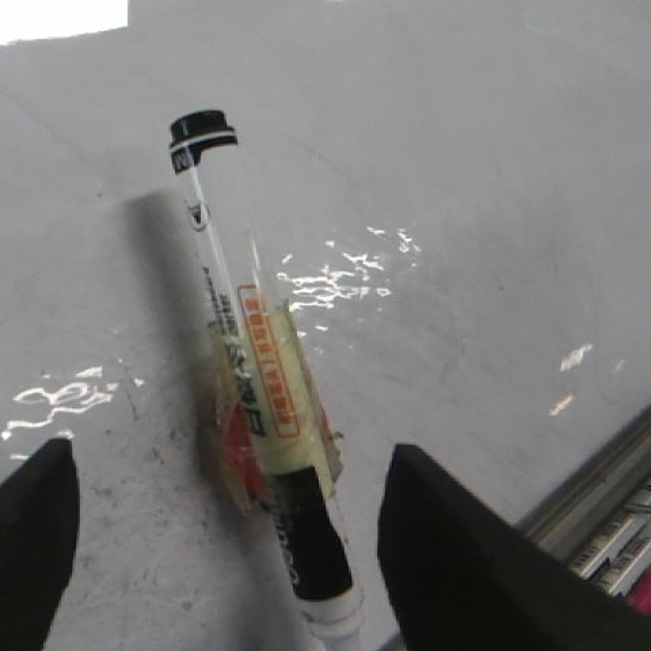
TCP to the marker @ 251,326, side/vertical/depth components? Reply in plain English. Go 4 millimeters to the right, 17 millimeters up and 32 millimeters forward.
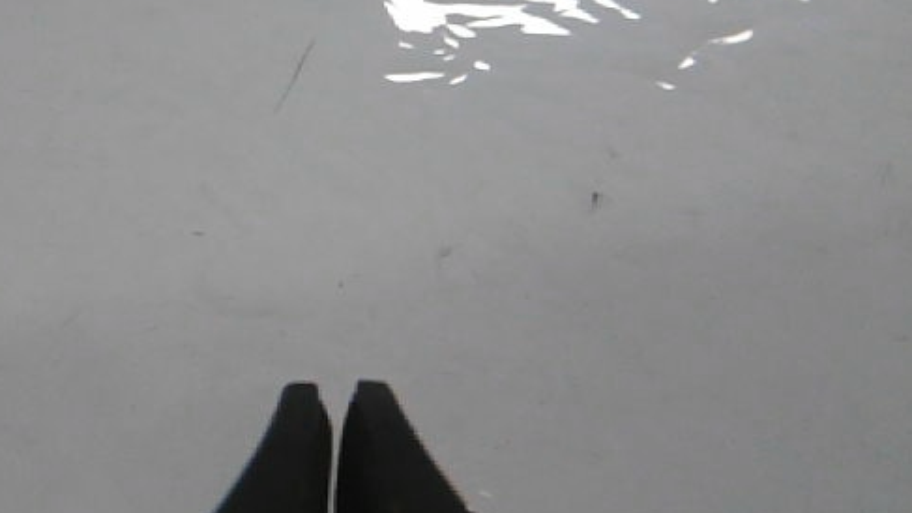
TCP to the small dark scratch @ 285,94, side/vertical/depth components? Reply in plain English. Go 9 millimeters to the left, 22 millimeters up and 91 millimeters forward.
